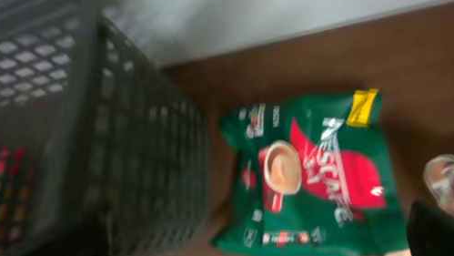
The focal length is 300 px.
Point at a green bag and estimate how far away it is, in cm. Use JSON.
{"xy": [317, 209], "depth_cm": 32.4}
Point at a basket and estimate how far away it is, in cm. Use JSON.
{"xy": [90, 128], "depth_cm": 22.7}
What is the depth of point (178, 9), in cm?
43.6
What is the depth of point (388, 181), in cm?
34.6
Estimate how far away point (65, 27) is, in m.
0.337
